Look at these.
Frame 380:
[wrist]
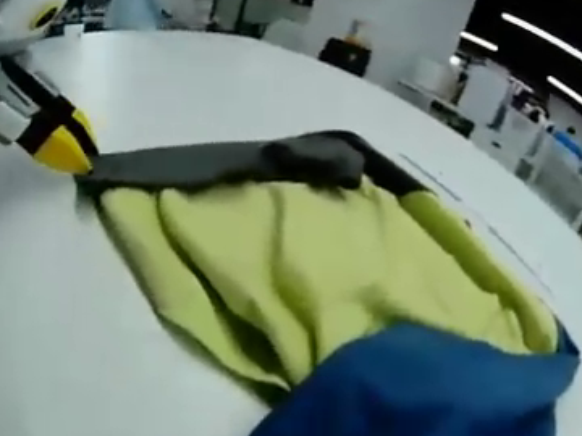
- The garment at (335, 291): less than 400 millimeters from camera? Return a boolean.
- true
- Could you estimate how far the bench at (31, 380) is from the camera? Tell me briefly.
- Approximately 107 millimeters.
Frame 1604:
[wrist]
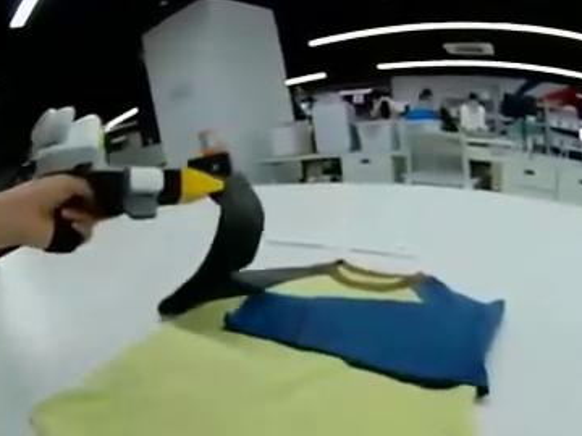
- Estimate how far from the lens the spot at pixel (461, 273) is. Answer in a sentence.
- It's about 431 millimeters away.
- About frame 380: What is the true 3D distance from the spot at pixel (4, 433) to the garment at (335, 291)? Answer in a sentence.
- The distance is about 179 millimeters.
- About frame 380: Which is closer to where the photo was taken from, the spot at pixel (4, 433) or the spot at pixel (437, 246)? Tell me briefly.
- Should be the spot at pixel (4, 433).
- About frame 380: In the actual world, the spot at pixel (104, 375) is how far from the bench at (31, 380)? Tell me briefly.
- Roughly 37 millimeters in a straight line.
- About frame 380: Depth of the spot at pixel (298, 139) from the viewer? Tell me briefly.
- 334 millimeters, roughly.
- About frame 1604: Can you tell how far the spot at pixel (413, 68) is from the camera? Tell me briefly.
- Estimated at 6106 millimeters.
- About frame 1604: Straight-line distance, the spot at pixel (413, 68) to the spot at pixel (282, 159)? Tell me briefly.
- Straight line: 4835 millimeters.
